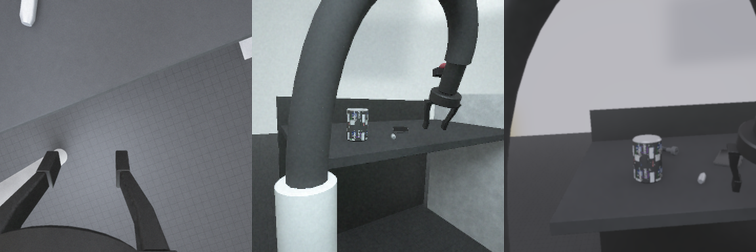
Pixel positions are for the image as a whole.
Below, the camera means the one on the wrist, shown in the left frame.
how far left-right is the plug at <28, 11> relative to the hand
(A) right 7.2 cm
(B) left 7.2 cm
(B)
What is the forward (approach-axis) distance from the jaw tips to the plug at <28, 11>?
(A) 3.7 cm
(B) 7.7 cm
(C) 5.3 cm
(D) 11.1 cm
(D)
